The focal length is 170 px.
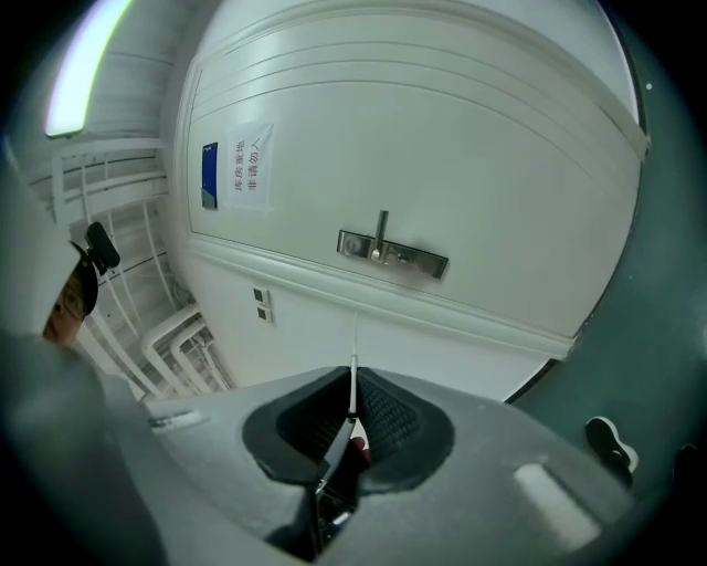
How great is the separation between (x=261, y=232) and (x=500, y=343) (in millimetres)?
975

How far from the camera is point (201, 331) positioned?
1.073 m

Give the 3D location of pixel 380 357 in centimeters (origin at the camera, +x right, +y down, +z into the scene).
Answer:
(11.3, 32.0, 67.3)

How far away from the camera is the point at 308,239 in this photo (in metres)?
0.528

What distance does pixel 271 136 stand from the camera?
1.299 feet

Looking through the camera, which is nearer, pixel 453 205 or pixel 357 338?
pixel 453 205

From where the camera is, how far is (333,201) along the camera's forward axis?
0.454 metres

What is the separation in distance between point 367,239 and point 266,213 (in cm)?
36.6

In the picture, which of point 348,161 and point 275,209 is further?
point 275,209

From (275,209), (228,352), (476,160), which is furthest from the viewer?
(228,352)

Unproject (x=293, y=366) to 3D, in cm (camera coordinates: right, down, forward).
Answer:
(-35.8, 49.6, 89.7)

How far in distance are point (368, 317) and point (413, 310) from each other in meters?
0.165

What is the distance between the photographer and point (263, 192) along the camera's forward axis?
1.608 feet

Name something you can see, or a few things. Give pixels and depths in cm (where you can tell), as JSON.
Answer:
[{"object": "lock plate", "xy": [392, 255], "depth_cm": 47.1}, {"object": "key", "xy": [355, 359]}]

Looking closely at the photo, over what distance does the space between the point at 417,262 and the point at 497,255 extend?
244 mm

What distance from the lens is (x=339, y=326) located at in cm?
65.3

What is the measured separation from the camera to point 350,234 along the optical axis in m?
0.478

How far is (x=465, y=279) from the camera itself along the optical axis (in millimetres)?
449
